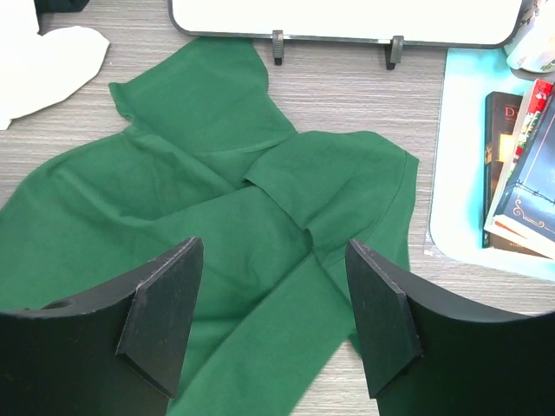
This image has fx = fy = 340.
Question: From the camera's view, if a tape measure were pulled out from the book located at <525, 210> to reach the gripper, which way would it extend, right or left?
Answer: Left

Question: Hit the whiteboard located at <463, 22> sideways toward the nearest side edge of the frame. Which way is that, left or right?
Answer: Right

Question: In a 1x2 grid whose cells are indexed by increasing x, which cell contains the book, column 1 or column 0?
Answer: Column 1

